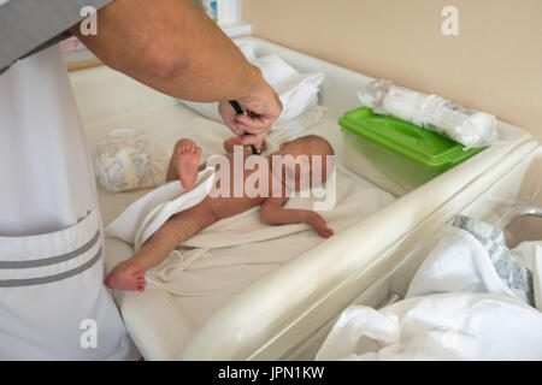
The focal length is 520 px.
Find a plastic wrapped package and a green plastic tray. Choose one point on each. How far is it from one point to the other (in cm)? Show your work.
Plastic wrapped package: at (431, 113), depth ≈ 89.9 cm
Green plastic tray: at (407, 140), depth ≈ 90.0 cm
Gap across the image ≈ 6.2 cm
Depth gap = 90.0 - 89.9 = 0.1 cm
Distance = √(gap across the image² + depth gap²) = √(6.2² + 0.1²) = 6.2 cm
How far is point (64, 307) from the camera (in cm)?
57.9
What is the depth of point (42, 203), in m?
0.566
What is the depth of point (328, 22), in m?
1.130
